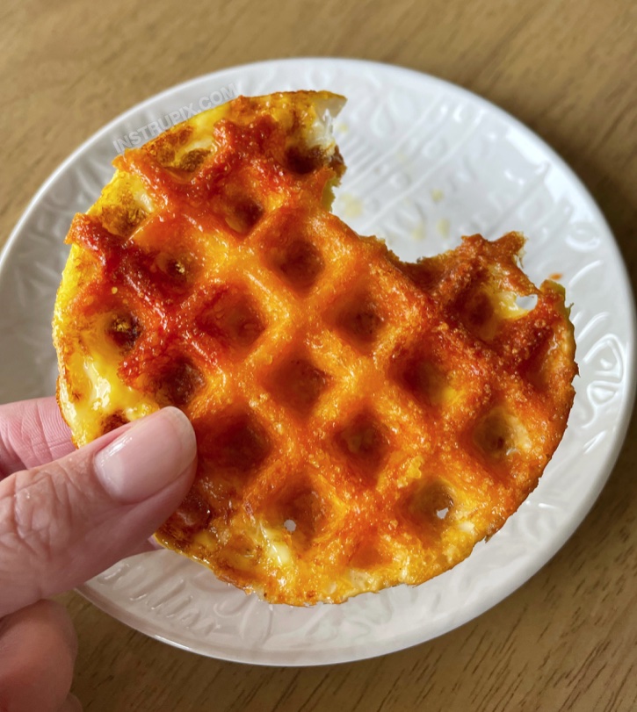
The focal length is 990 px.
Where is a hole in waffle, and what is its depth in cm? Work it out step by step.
Location: (234, 441)
Opposite edges: (195, 430), (270, 450)
Size in the image = sqrt((270 - 195)^2 + (450 - 430)^2) = 78 px
True size: about 1.5 cm
Depth = focal length * true size / size in the image = 990 * 1.5 / 78 = 19.0 cm
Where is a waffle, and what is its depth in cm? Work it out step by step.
Location: (307, 359)
Opposite edges: (103, 194), (503, 521)
Size in the image = sqrt((503 - 103)^2 + (521 - 194)^2) = 517 px
True size: about 10.0 cm
Depth = focal length * true size / size in the image = 990 * 10.0 / 517 = 19.1 cm
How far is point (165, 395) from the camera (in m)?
0.193
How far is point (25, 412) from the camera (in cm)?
25.4
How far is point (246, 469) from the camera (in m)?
0.193
